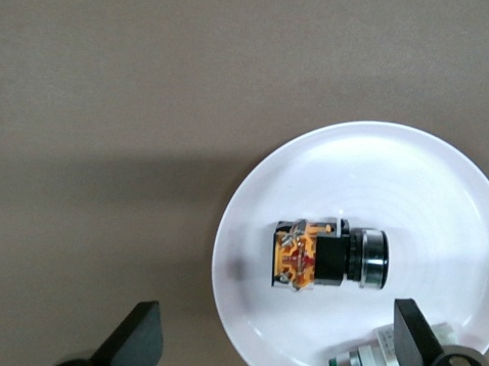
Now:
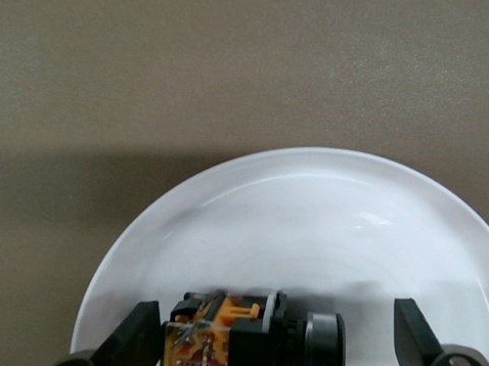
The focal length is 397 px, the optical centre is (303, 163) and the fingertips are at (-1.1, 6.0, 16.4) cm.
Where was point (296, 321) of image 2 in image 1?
[355, 234]
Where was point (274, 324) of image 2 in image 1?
[343, 234]
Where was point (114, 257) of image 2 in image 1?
[234, 200]
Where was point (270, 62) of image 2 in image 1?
[333, 66]
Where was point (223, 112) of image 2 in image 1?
[302, 100]
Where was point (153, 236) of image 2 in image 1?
[257, 185]
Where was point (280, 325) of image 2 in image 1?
[346, 236]
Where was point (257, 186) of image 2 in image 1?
[325, 148]
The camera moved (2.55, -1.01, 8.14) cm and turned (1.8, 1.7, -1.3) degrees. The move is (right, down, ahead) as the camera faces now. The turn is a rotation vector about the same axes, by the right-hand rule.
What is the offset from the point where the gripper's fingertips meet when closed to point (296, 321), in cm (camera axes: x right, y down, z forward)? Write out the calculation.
In image 1: (355, 234)
Lens distortion: small
Without the rotation = (355, 234) rotated by (-1.8, -1.7, 1.3) degrees = (342, 248)
Parallax in y = 248 - 321 = -73 px
Pixels from centre = 248 - 163 = 85 px
Depth = (focal length * move down - pixels from centre * move ahead) / parallax = (397 * (-1.01) - 85 * 8.14) / (-73) = (-400.97 - 691.9) / (-73) = -1092.87 / (-73) = 15.0 cm
Right of the camera = (x - centre x) * depth / focal length = (296 - 303) * 15.0 / 397 = -0.3 cm
Down from the camera = (y - centre y) * depth / focal length = (321 - 163) * 15.0 / 397 = 6.0 cm
Offset = (right, down, depth) - fingertips = (-0.3, 6.0, 15.0) - (-1.1, 6.0, 16.4) = (0.8, 0.0, -1.4) cm
Between the fingers? yes
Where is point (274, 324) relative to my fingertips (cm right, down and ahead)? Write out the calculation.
In image 1: (343, 234)
Lens distortion: small
Without the rotation = (343, 234) rotated by (-1.8, -1.7, 1.3) degrees = (330, 248)
Parallax in y = 248 - 324 = -76 px
Pixels from centre = 248 - 163 = 85 px
Depth = (focal length * move down - pixels from centre * move ahead) / parallax = (397 * (-1.01) - 85 * 8.14) / (-76) = (-400.97 - 691.9) / (-76) = -1092.87 / (-76) = 14.4 cm
Right of the camera = (x - centre x) * depth / focal length = (274 - 303) * 14.4 / 397 = -1.1 cm
Down from the camera = (y - centre y) * depth / focal length = (324 - 163) * 14.4 / 397 = 5.8 cm
Offset = (right, down, depth) - fingertips = (-1.1, 5.8, 14.4) - (-1.1, 6.0, 16.4) = (0.0, -0.2, -2.0) cm
Between the fingers? yes
